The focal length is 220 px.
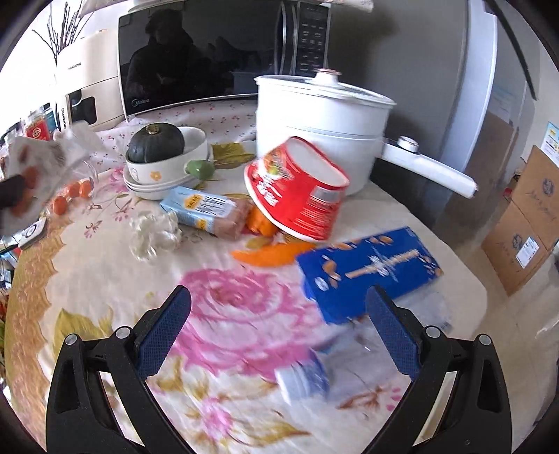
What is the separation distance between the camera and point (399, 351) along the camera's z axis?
67 millimetres

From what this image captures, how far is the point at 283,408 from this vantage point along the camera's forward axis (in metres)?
0.13

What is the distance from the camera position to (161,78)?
304mm

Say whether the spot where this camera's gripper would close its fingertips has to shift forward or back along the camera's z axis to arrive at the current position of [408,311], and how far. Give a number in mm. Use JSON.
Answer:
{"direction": "back", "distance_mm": 52}

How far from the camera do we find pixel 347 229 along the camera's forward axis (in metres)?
0.30

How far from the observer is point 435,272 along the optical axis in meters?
0.22

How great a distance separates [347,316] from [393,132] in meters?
0.48

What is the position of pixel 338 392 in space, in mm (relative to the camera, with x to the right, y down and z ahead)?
(53, 145, 145)

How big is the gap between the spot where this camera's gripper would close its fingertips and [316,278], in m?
0.09

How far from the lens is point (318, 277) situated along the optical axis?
0.687 feet

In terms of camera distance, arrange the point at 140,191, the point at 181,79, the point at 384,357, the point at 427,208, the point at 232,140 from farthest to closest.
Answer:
the point at 232,140
the point at 427,208
the point at 181,79
the point at 140,191
the point at 384,357

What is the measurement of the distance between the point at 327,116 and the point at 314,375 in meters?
0.27

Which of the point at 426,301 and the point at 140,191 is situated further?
the point at 140,191

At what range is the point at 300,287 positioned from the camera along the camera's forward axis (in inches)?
8.93

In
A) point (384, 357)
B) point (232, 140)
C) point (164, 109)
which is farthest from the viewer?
point (232, 140)

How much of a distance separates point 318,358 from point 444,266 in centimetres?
23.6

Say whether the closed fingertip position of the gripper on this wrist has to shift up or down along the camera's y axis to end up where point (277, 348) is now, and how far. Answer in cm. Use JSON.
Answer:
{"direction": "down", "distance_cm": 7.5}

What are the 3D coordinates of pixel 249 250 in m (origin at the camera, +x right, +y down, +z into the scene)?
(-0.035, 0.028, 0.260)

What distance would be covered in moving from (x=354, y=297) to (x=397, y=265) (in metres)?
0.07

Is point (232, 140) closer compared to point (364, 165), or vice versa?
point (364, 165)

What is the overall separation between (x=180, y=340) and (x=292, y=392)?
0.390ft

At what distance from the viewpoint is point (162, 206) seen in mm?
263

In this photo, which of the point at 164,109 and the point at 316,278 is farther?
the point at 164,109

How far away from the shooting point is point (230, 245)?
0.867 ft

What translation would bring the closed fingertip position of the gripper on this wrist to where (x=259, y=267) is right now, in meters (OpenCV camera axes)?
(-0.023, 0.009, 0.114)

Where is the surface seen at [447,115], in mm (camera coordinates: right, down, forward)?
(343, -231, 293)

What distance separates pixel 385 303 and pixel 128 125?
0.55m
